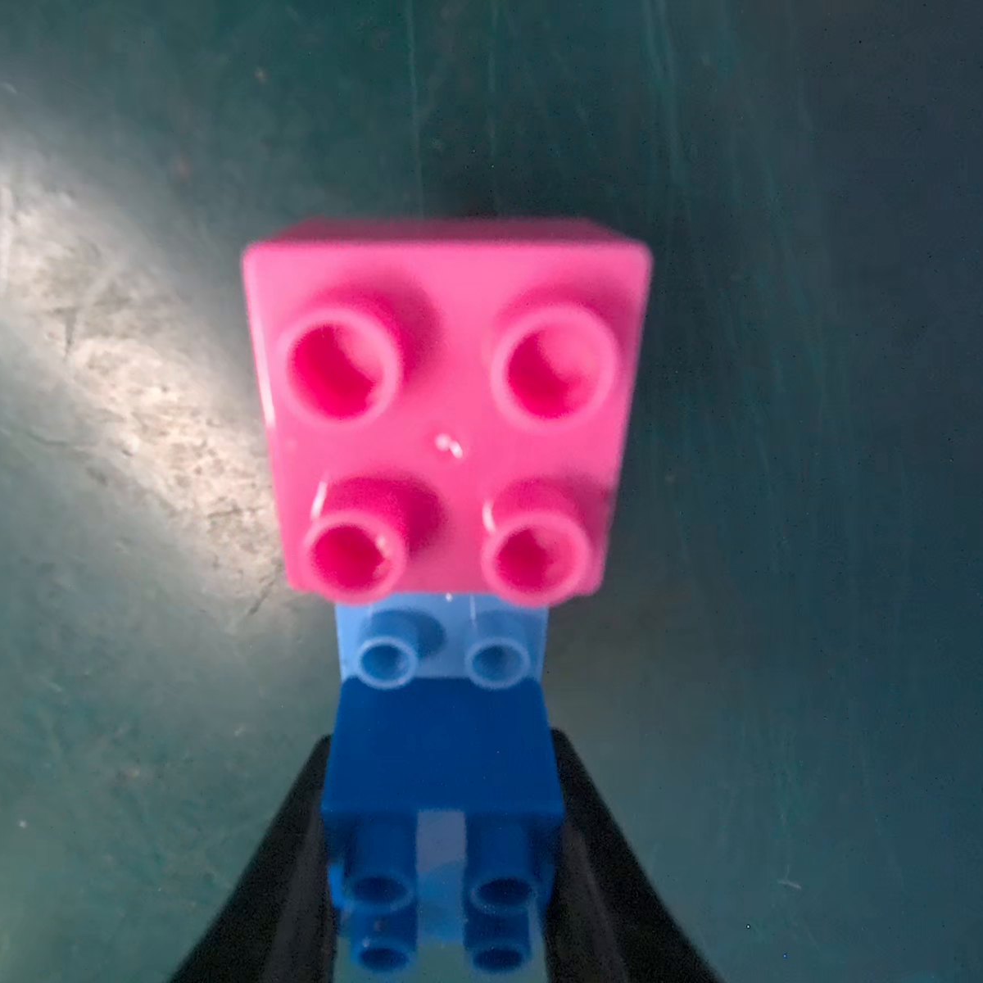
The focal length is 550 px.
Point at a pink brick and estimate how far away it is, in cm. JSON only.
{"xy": [448, 342], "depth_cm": 5.4}
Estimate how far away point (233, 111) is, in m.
0.078
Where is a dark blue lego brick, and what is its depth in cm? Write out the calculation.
Location: (409, 827)
Edge pixels: (325, 826), (559, 826)
Apparent size = 559 − 325 = 234 px
Actual size ≈ 2.9 cm
Distance = focal length × actual size ÷ apparent size = 550 × 2.9 ÷ 234 = 6.8 cm
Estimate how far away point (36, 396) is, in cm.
9.2
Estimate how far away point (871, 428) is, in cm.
9.5
